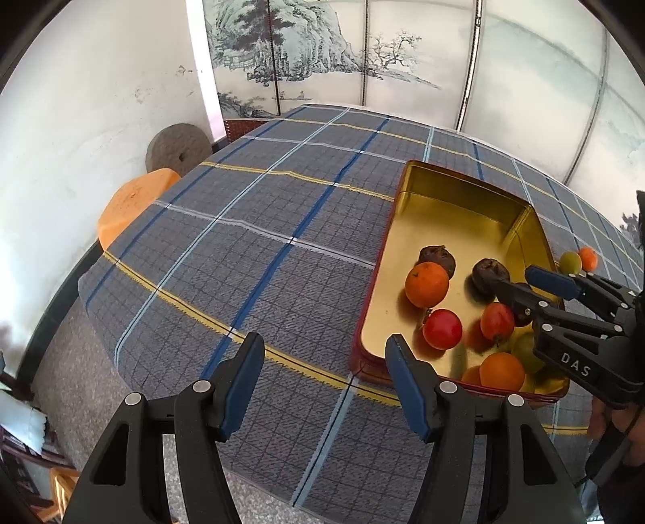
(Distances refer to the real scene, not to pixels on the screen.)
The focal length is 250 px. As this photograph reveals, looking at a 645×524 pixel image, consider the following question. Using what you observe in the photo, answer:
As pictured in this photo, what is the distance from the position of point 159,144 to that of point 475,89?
60.45 inches

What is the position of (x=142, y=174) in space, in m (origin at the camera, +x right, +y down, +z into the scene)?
(-1.072, -0.587, 1.099)

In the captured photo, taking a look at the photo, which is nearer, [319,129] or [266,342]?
[266,342]

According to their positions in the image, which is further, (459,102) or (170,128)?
(170,128)

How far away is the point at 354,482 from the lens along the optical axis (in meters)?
0.121

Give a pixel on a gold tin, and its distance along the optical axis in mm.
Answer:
[451, 193], 266 mm

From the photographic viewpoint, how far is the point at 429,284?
174 millimetres

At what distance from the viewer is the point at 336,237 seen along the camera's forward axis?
24.8 centimetres

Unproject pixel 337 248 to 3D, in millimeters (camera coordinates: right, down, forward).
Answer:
(13, -23, 239)

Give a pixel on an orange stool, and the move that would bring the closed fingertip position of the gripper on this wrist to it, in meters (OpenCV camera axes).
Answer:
[133, 201], offset (-0.603, -0.263, 0.464)

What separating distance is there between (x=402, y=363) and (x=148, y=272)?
0.268 meters

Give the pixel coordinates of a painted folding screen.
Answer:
[358, 53]

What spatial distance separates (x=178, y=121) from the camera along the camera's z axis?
1.143 metres

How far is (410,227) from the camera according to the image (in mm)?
255

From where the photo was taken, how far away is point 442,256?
0.661 ft

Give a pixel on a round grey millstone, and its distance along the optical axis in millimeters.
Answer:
(179, 148), 1166 millimeters

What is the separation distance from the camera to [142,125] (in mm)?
943

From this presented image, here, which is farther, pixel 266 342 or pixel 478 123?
pixel 478 123

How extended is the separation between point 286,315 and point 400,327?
0.092m

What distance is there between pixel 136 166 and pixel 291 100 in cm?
96.6

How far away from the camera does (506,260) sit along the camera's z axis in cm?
22.8
